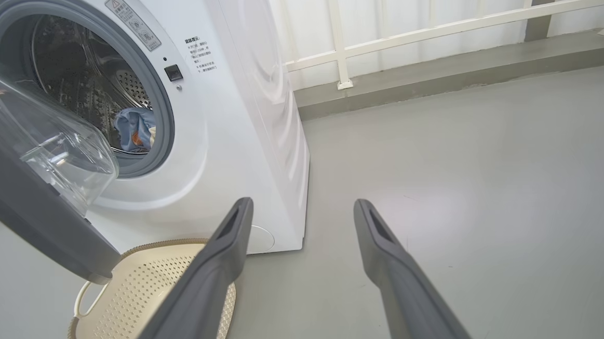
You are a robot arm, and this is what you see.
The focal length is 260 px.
### From the camera's point of view, is the white railing at (430, 30) or the basket at (135, 294) farther away?
The white railing.

### What's the camera depth reading for the point at (344, 298)?
18.5 inches.

### Camera distance of the point at (362, 56)?
45.7 inches.

